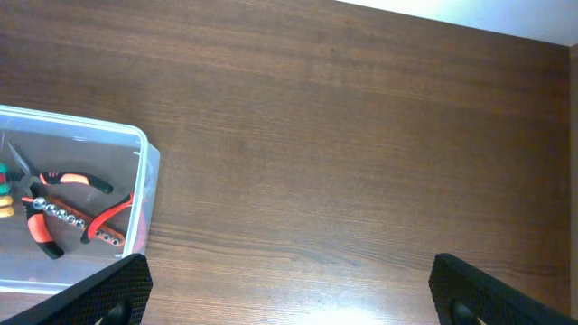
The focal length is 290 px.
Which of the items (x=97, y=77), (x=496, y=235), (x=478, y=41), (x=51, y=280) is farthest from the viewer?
(x=478, y=41)

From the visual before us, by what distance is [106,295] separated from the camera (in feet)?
0.243

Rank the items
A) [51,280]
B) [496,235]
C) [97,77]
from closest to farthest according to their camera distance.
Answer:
[51,280]
[97,77]
[496,235]

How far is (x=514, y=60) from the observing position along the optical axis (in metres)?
0.528

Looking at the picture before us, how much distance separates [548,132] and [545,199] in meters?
0.121

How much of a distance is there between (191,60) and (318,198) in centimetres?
28.4

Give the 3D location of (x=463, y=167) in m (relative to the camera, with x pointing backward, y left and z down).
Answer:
(-0.488, -0.297, 0.010)

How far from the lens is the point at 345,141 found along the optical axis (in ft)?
1.521

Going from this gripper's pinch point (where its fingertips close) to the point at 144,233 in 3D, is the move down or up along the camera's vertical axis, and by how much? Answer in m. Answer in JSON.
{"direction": "down", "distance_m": 0.059}

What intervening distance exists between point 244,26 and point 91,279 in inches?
18.08

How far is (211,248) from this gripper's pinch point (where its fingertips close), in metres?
0.350

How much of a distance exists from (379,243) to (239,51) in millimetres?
369

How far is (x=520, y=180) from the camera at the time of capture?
0.500m

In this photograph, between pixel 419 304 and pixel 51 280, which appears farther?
pixel 419 304

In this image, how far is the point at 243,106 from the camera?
17.61 inches

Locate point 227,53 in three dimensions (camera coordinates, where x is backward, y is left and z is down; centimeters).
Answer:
(-45.4, 9.2, -16.7)

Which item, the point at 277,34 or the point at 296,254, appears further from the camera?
the point at 277,34

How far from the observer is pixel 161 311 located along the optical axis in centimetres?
39.7

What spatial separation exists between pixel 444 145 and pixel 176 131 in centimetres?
43.0

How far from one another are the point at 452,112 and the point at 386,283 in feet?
0.995

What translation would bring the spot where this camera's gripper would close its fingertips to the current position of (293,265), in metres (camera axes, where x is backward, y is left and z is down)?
(-0.334, -0.010, 0.118)

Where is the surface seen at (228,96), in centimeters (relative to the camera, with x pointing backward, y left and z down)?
(-44.6, 8.7, -10.0)

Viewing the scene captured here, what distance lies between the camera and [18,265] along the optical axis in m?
0.380

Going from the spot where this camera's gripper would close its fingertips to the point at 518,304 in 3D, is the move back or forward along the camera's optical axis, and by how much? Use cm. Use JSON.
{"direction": "back", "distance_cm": 3.3}

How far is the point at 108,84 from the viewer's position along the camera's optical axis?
423mm

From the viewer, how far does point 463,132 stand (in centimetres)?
49.6

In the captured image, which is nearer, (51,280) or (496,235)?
(51,280)
